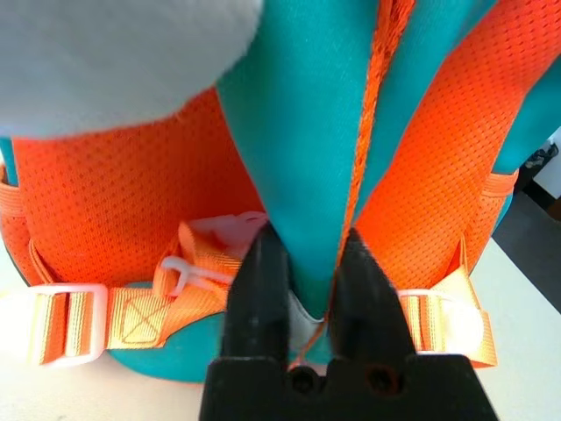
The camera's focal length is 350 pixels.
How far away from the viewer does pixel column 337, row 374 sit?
6.3 centimeters

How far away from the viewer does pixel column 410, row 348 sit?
7.4 centimeters

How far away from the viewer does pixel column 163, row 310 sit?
14.0 centimeters

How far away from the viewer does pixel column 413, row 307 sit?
15.3 centimeters

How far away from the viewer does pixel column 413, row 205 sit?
14.3 centimeters

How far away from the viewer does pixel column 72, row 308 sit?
13.1 centimeters

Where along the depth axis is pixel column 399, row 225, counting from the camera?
14.8 centimeters

